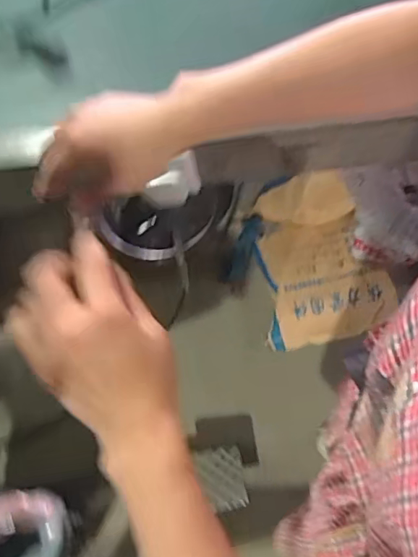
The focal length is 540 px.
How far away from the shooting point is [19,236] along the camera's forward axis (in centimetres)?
132.1

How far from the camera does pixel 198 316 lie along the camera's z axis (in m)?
1.51

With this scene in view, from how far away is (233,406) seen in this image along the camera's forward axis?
1438mm

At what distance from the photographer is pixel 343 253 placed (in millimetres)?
1466

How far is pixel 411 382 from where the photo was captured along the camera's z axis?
0.878 ft

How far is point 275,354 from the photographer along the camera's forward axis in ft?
4.96

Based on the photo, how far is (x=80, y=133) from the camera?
44.6 cm

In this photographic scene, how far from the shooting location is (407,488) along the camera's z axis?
0.24 meters

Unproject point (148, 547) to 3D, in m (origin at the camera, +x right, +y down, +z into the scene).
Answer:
(-0.035, 0.167, 0.312)

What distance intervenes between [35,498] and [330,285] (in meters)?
0.97

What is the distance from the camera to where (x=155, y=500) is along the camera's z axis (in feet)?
1.04

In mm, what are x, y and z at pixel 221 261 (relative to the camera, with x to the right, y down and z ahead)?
(48, -32, 1556)

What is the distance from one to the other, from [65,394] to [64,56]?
702 millimetres

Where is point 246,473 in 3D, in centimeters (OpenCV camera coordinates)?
(10.4, 51.4, 132.1)
